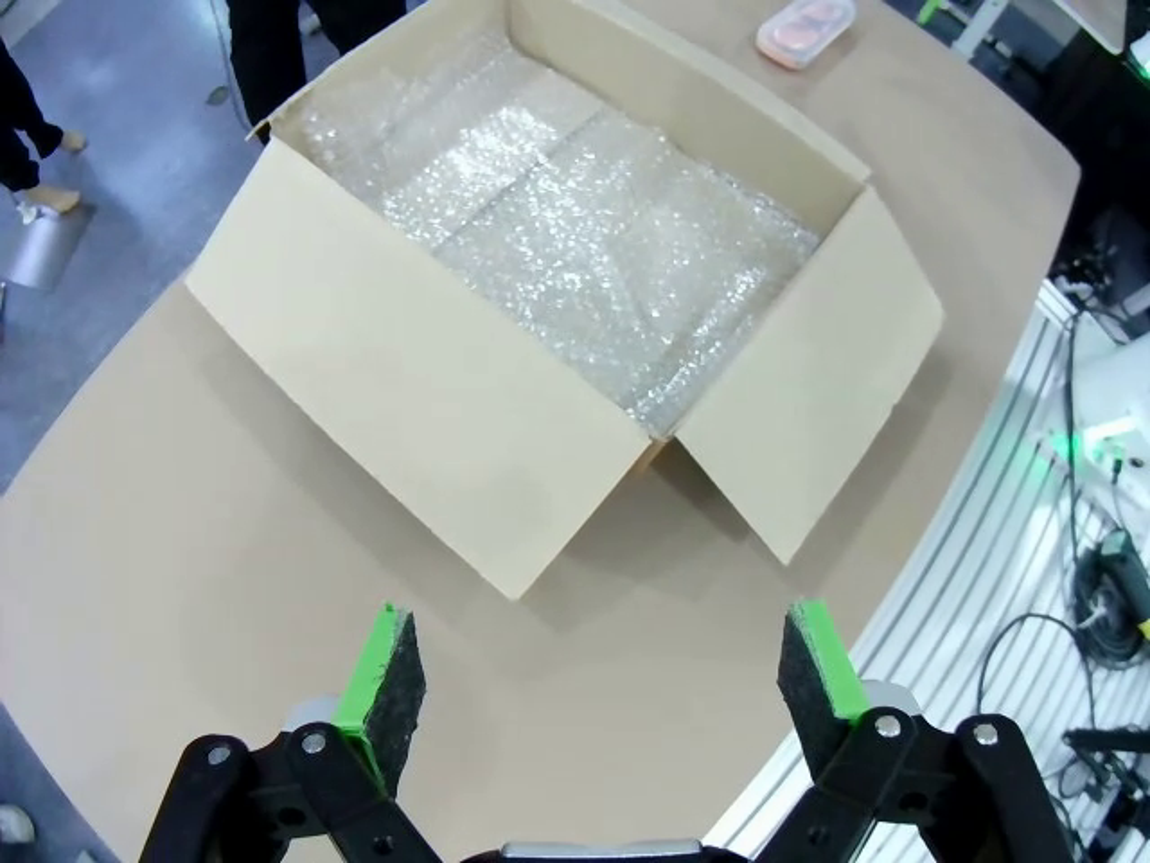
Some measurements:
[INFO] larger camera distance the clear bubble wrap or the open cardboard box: the clear bubble wrap
